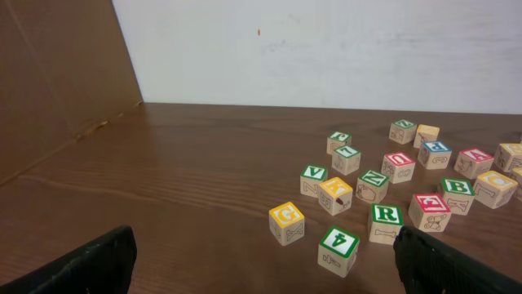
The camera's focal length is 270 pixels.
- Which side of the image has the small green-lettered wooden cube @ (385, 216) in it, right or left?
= right
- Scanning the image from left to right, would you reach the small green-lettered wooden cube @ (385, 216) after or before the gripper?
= after
